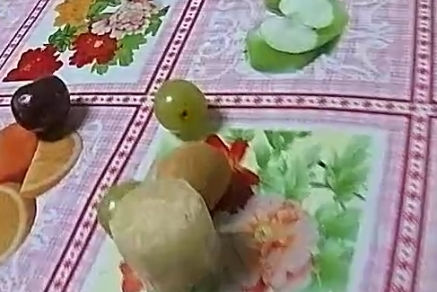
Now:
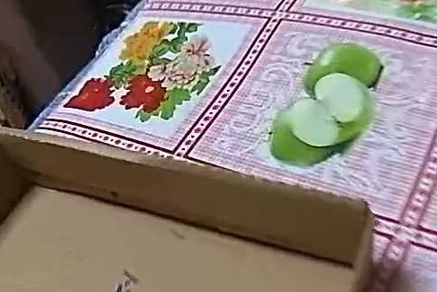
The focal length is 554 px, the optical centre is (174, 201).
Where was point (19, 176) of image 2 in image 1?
out of view
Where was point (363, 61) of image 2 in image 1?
out of view
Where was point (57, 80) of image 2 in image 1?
out of view
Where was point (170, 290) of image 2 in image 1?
out of view
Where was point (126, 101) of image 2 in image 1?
out of view
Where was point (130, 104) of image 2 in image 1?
out of view
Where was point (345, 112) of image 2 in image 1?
out of view
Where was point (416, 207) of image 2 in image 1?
out of view
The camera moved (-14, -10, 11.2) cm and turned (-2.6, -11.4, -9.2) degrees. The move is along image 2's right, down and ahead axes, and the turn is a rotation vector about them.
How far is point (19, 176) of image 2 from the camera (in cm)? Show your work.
Match in image 1: out of view, so can't triangulate
Depth: about 30.1 cm
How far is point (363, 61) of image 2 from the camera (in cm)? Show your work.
Match in image 1: out of view, so can't triangulate
Depth: about 27.8 cm
